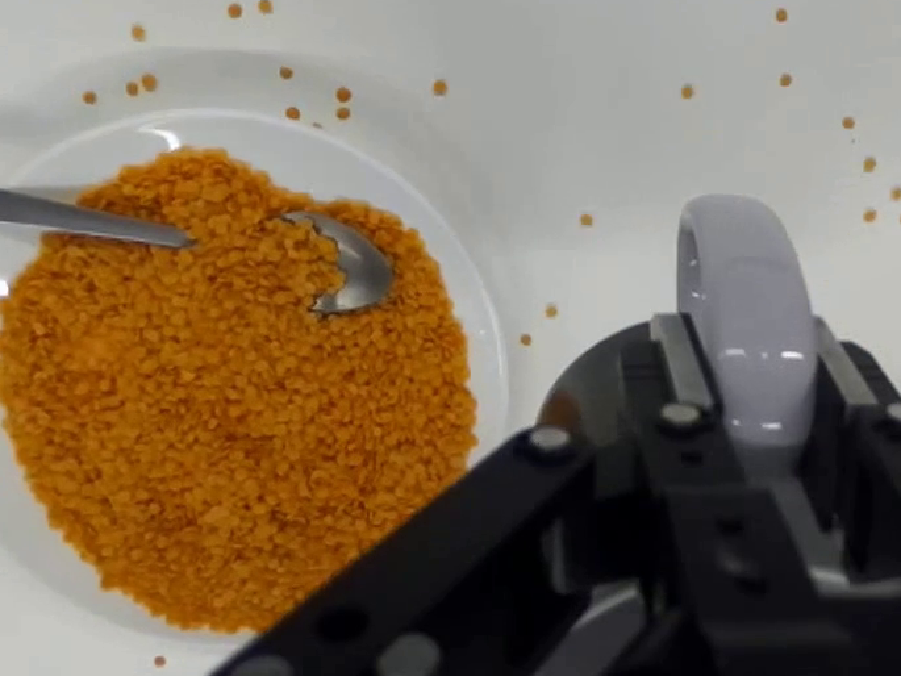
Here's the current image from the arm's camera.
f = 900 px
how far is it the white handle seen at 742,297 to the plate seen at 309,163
Around 7.5 in.
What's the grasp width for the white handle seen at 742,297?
Somewhere near 0.8 in.
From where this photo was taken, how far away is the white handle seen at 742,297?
The depth is 5.9 in.
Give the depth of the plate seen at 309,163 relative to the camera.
11.7 in.
